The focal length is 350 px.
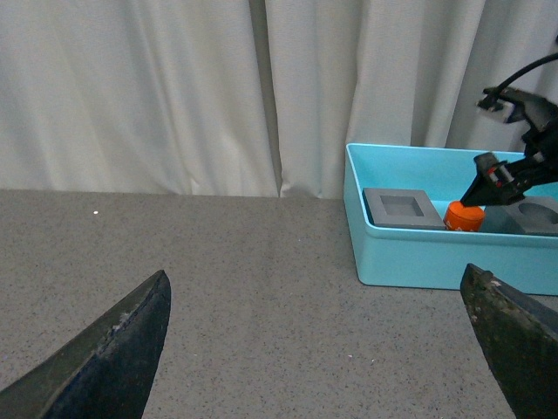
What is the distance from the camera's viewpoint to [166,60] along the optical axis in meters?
0.51

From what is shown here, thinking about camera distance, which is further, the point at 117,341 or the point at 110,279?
the point at 110,279

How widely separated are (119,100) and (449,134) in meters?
0.55

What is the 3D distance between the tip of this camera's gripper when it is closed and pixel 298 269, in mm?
390

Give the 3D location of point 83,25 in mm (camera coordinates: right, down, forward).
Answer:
(-277, -268, 488)

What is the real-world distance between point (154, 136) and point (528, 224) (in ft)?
1.87

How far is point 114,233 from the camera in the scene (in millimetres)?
542

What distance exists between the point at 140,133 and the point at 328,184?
1.105ft

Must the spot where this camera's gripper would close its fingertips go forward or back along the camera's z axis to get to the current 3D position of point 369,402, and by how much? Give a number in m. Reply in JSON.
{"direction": "forward", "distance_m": 0.233}

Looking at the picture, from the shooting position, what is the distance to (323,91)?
54.6 centimetres

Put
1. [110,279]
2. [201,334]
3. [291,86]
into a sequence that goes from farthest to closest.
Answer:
[291,86] → [110,279] → [201,334]

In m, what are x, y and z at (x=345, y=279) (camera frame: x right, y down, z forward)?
(0.091, 0.087, 0.471)

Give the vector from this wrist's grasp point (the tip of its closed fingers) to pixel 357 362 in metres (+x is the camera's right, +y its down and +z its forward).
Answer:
(0.073, 0.139, 0.268)

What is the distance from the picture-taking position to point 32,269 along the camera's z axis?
0.47 metres

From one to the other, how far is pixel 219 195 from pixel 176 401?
378 millimetres

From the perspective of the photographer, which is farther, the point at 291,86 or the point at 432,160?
the point at 432,160

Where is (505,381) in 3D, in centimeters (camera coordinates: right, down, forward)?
(5.5, 4.0, 8.4)

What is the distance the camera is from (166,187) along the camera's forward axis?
2.077 ft

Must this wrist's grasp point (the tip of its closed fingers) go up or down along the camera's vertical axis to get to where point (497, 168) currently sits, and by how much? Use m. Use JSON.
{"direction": "up", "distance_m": 0.070}

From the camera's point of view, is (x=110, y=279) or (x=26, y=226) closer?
(x=110, y=279)

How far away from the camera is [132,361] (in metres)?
0.08

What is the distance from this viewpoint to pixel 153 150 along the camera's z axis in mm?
600

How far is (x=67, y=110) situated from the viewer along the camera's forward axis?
22.11 inches

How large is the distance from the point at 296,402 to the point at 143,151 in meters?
0.46

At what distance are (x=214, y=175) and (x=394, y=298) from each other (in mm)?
365

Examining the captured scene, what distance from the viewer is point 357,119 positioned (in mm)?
562

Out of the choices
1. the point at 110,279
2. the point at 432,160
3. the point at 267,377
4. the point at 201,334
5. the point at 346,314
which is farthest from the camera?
the point at 432,160
